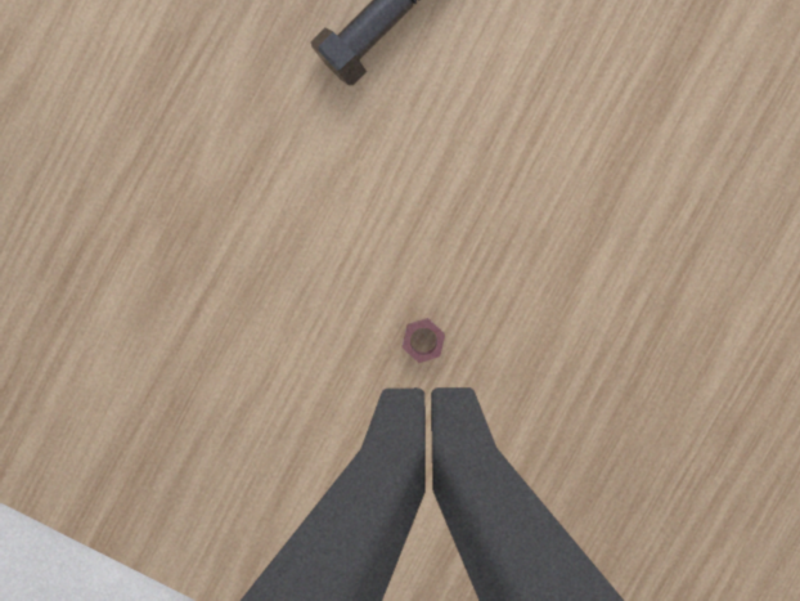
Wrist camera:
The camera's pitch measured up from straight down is 4°.
